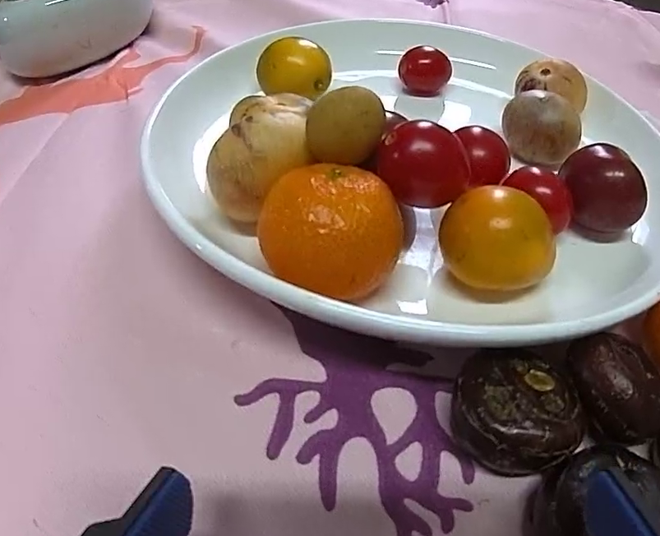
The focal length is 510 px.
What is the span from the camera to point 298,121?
0.176 metres

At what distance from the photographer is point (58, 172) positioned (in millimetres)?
241

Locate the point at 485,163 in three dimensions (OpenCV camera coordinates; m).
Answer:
(0.064, -0.045, 0.202)

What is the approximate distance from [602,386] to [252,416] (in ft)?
0.351

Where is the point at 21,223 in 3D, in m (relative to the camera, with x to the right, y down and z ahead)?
(-0.151, -0.026, 0.214)

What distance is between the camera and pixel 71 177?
0.777 feet

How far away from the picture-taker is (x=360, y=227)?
15.2 centimetres

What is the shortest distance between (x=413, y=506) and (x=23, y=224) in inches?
8.36

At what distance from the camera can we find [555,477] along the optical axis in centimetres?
12.1

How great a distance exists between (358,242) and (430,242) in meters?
0.054

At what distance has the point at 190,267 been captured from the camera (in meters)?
0.195

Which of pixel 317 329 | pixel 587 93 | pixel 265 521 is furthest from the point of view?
pixel 587 93

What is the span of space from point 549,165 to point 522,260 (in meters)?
0.100

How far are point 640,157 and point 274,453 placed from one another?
0.231 metres

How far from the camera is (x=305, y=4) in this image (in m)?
0.378

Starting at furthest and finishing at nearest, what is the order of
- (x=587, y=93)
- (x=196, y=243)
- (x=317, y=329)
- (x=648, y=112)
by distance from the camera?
(x=648, y=112), (x=587, y=93), (x=317, y=329), (x=196, y=243)

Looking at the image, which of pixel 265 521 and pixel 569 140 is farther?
pixel 569 140

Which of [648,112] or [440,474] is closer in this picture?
[440,474]

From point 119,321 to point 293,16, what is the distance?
0.292 m

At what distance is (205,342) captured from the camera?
172 mm

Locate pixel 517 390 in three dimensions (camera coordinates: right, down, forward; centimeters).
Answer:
(5.2, 3.4, 13.1)

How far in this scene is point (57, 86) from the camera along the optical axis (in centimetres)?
31.9

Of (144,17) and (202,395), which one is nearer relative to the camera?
(202,395)
